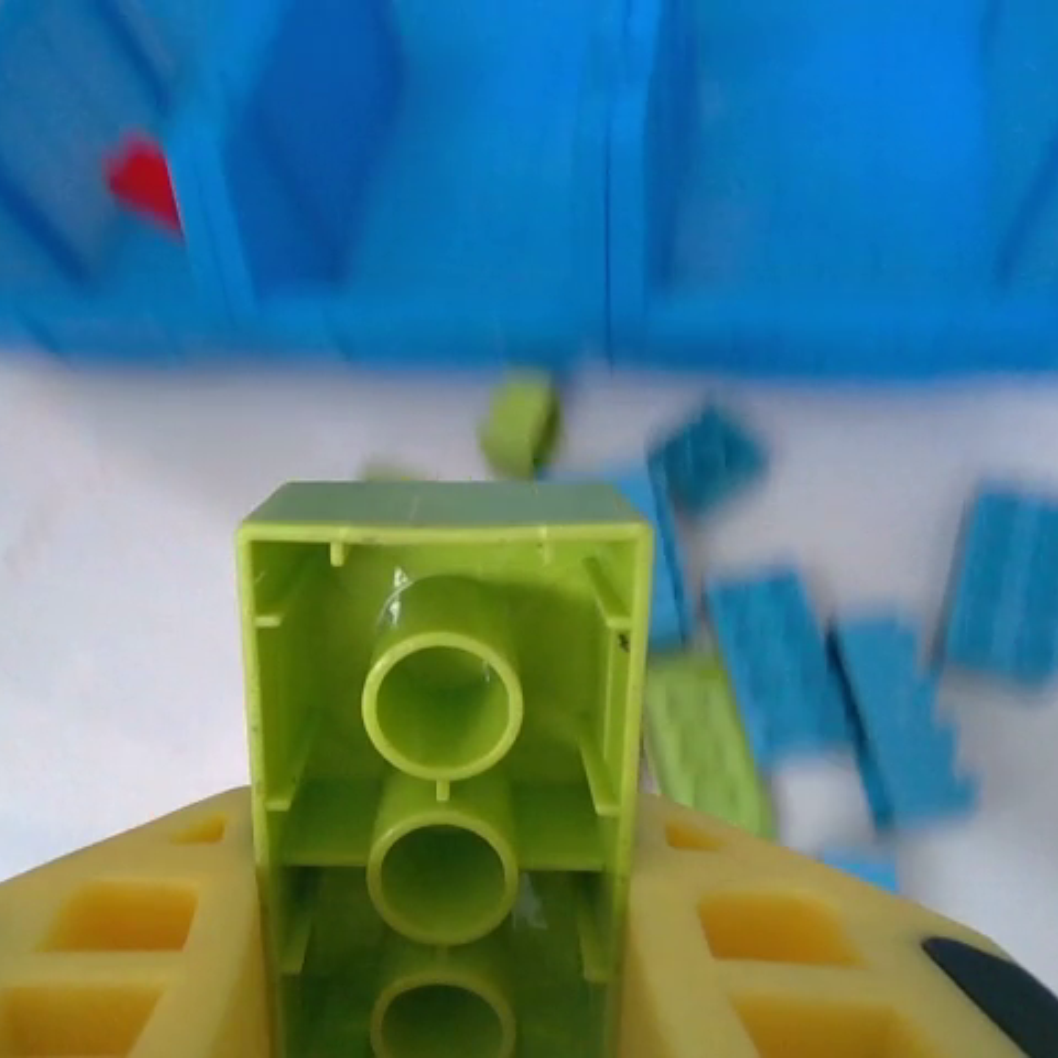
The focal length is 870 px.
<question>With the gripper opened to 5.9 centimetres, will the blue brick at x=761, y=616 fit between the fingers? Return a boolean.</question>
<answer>True</answer>
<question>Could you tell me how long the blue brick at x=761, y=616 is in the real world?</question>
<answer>6.0 centimetres</answer>
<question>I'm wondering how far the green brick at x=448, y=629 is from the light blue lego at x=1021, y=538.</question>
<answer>27.9 centimetres</answer>
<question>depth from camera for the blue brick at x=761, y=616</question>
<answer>28.8 centimetres</answer>
